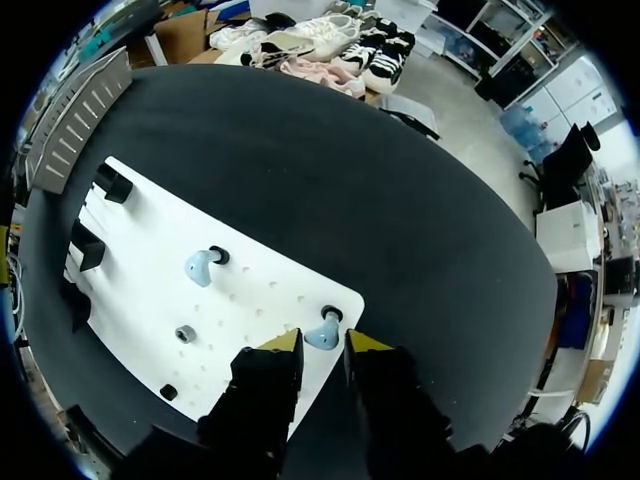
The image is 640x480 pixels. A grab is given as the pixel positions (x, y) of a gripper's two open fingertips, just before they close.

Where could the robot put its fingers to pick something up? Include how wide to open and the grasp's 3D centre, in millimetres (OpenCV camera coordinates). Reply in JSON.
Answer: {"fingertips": [[212, 222], [217, 309]], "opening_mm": 55, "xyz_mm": [-69, 9, 117]}

